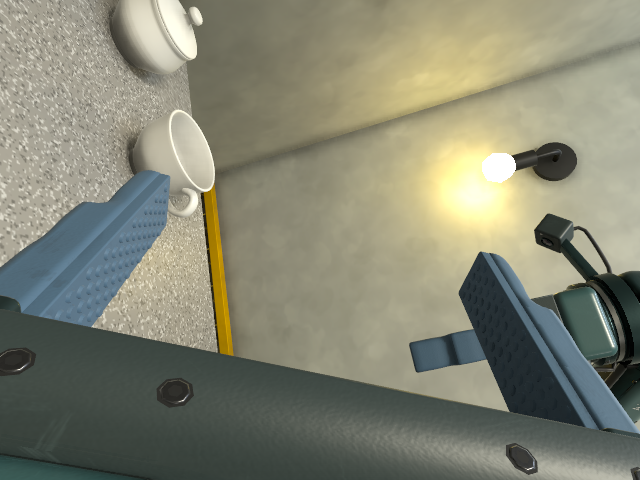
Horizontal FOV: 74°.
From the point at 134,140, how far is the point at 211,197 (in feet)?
2.34

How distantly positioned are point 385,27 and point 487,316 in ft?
2.63

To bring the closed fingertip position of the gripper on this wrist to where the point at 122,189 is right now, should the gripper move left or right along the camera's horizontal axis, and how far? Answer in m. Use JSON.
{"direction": "left", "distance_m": 0.060}

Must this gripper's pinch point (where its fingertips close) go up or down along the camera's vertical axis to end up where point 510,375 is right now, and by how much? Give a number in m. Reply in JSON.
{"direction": "down", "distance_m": 0.038}

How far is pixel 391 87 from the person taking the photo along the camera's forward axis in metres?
0.99

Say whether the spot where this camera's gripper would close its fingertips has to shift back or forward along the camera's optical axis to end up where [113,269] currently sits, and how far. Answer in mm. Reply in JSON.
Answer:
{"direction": "back", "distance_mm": 44}

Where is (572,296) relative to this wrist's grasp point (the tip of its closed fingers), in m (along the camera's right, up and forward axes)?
(0.172, -0.040, 0.139)

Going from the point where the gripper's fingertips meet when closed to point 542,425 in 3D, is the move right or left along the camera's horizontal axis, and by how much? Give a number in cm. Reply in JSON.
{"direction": "right", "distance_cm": 3.5}

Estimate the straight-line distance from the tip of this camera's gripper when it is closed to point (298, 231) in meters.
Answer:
0.94

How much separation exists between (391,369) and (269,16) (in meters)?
0.75

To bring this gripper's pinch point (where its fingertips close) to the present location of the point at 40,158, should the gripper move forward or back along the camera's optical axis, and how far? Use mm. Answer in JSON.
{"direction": "forward", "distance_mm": 169}

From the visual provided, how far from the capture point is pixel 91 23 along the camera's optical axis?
432 mm

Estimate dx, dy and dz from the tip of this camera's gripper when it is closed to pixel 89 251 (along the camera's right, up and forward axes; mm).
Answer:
(-55, -3, -55)

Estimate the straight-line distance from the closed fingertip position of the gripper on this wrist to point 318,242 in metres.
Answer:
0.92

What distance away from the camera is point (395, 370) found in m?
0.95

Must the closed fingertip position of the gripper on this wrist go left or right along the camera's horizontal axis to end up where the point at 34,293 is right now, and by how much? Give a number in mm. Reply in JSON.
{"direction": "left", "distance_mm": 56}

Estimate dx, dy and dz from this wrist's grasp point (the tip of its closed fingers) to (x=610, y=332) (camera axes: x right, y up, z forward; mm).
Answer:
(192, -62, 129)

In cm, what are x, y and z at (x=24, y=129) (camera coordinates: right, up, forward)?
(-21.9, 8.2, 31.5)

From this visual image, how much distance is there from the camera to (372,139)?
3.646 feet

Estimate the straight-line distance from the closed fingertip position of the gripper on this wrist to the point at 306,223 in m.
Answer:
0.94
